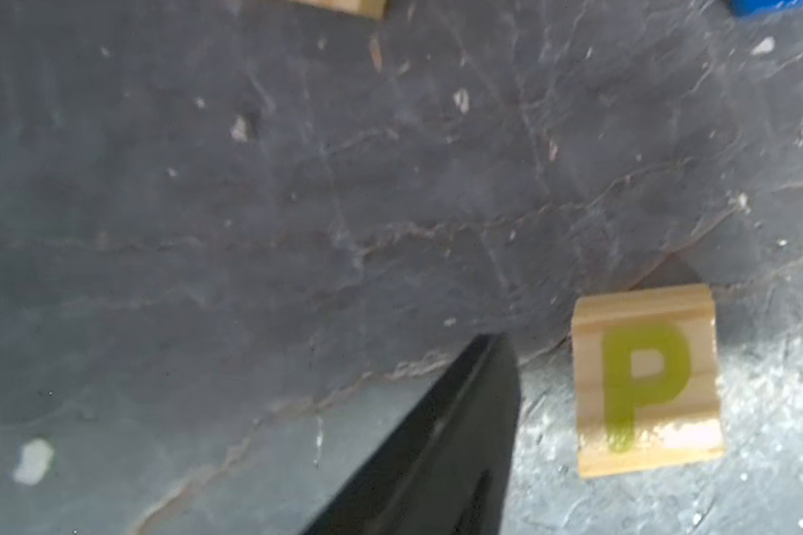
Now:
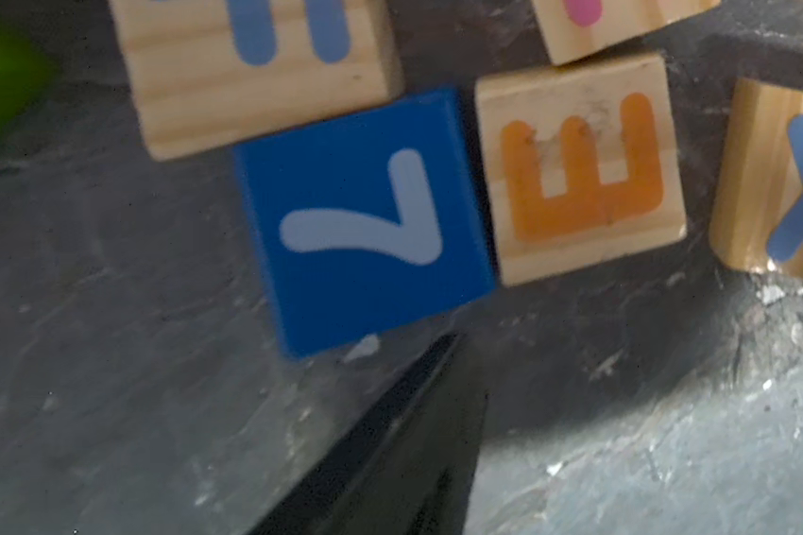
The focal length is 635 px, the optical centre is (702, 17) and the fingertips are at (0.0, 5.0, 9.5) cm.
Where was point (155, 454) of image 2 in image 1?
[644, 95]
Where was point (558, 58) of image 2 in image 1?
out of view
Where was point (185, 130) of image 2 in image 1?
out of view
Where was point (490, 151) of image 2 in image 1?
out of view
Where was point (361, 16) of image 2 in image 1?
out of view
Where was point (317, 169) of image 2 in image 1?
out of view
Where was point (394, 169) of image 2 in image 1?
out of view
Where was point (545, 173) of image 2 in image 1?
out of view
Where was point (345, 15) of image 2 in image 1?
out of view
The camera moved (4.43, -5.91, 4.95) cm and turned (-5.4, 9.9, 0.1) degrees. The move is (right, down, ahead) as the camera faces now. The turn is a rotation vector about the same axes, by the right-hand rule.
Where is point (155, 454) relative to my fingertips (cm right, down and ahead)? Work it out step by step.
In image 1: (644, 95)
Lens distortion: small
Without the rotation = (644, 95) rotated by (5.4, -9.9, -0.1) degrees = (531, 36)
Shift in y = 36 − 454 = -418 px
Pixels from centre = 36 − 17 = 19 px
Depth = (focal length × move down − pixels from centre × move ahead) / shift = (635 × (-5.91) − 19 × 4.95) / (-418) = (-3752.85 − 94.05) / (-418) = -3846.9 / (-418) = 9.2 cm
Right of the camera ≈ -8.0 cm
Down from the camera ≈ 5.9 cm
From the fingertips = (right, down, depth) − fingertips = (-8.0, 5.9, 9.2) − (0.0, 5.0, 9.5) = (-8.0, 0.9, -0.3) cm
Is that point where the fingertips would close? no
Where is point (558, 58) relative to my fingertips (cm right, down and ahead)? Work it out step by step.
In image 1: out of view, so can't triangulate
Estimated depth ≈ 10.0 cm
Right of the camera = (x − centre x) × depth / focal length = (558 − 702) × 10.0 / 635 = -2.3 cm
Down from the camera = (y − centre y) × depth / focal length = (58 − 17) × 10.0 / 635 = 0.6 cm
From the fingertips = (right, down, depth) − fingertips = (-2.3, 0.6, 10.0) − (0.0, 5.0, 9.5) = (-2.3, -4.4, 0.5) cm
Is that point where the fingertips would close? no
